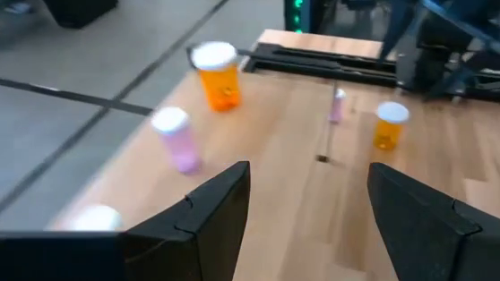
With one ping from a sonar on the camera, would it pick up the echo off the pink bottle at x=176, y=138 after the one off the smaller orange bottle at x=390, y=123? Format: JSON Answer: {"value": "no"}
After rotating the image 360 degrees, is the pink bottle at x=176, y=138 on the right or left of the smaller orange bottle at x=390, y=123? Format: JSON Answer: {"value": "left"}
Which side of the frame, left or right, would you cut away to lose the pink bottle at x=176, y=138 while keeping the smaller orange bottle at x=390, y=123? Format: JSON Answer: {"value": "left"}
